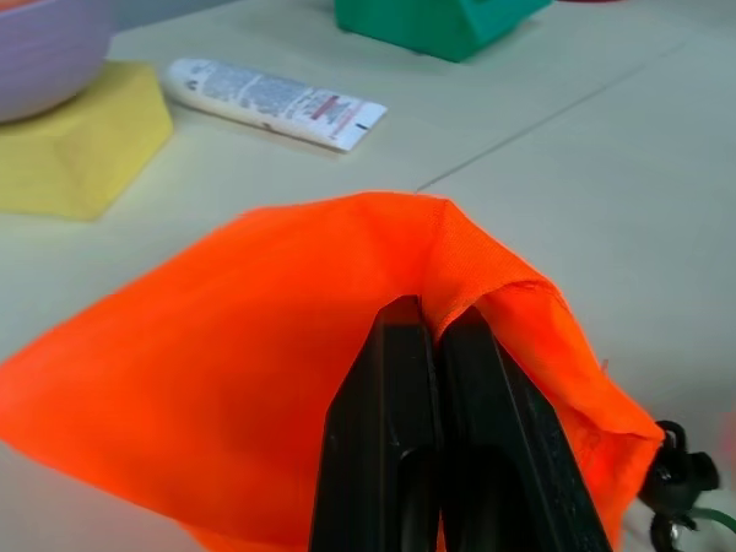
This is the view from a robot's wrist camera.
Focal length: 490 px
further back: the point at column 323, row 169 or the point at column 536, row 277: the point at column 323, row 169
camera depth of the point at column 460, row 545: 64 mm
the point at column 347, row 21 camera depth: 445 mm
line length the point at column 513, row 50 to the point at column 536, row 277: 395 mm
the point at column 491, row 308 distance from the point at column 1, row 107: 255 mm
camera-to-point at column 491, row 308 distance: 88 mm
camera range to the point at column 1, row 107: 229 mm
